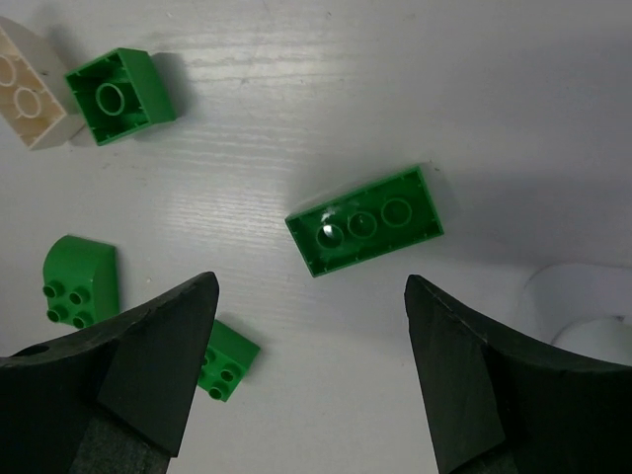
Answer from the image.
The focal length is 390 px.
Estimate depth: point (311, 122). 17 centimetres
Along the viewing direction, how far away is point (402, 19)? 15 centimetres
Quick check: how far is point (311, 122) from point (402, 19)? 5 centimetres
